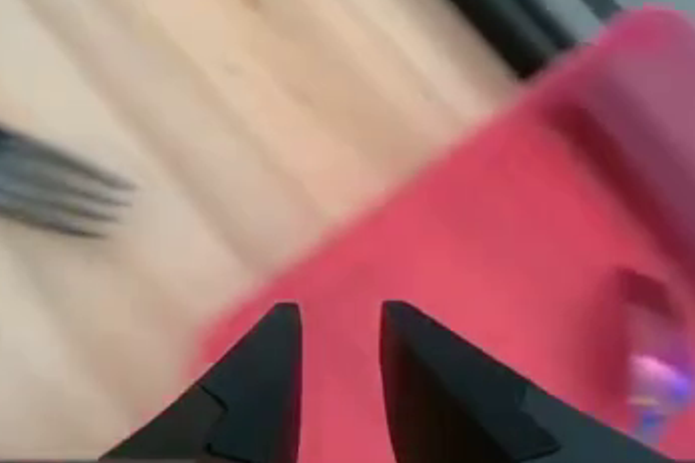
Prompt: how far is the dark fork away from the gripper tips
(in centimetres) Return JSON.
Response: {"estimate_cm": 13.5}

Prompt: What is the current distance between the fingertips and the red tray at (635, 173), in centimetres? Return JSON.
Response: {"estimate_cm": 18.0}

